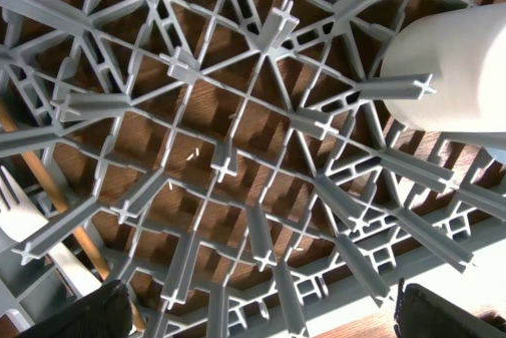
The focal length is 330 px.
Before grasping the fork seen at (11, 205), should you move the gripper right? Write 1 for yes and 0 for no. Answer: 0
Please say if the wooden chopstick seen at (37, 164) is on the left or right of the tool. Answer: I'm going with left.
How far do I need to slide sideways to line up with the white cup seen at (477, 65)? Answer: From here, 9.4 centimetres right.
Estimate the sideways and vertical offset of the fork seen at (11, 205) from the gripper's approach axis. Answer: The alignment correction needed for the fork seen at (11, 205) in the end effector's frame is 15.4 centimetres left and 2.4 centimetres down.
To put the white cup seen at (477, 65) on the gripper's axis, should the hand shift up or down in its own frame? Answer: To aim directly at the white cup seen at (477, 65), the end effector must shift, in its own frame, up.
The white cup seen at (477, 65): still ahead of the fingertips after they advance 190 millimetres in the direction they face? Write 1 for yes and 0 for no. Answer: 0
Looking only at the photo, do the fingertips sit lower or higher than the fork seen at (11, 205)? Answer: In the photo, the fingertips appear lower than the fork seen at (11, 205).
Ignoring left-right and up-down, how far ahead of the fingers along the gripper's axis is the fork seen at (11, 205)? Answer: Roughly 9.8 centimetres ahead of the tips.
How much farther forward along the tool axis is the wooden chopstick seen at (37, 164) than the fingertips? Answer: The wooden chopstick seen at (37, 164) is 12.6 centimetres ahead.
